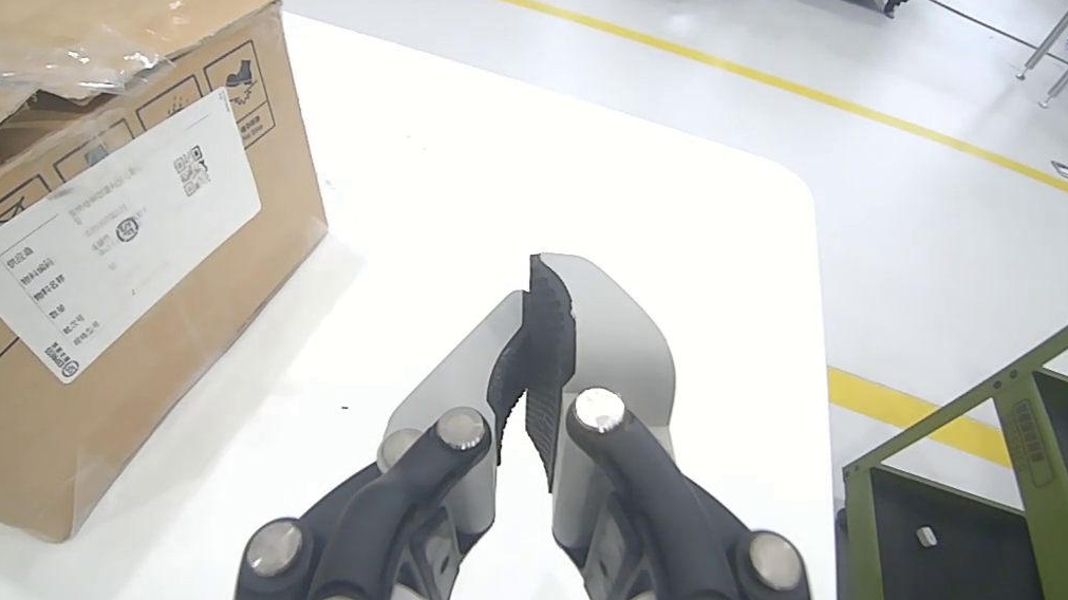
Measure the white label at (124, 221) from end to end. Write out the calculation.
Physical size ≈ 12.3 cm
Endpoints: (8, 324), (235, 125)
Size in pixels = √((235 − 8)² + (324 − 125)²) = 302 px
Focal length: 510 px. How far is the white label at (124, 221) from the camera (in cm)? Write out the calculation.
Depth = focal length × physical size ÷ size in pixels = 510 × 12.3 ÷ 302 = 20.8 cm
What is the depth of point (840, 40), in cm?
223.7
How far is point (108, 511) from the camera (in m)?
0.238
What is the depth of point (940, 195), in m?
1.619
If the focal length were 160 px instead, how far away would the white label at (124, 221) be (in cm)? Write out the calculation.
Depth = focal length × physical size ÷ size in pixels = 160 × 12.3 ÷ 302 = 6.5 cm
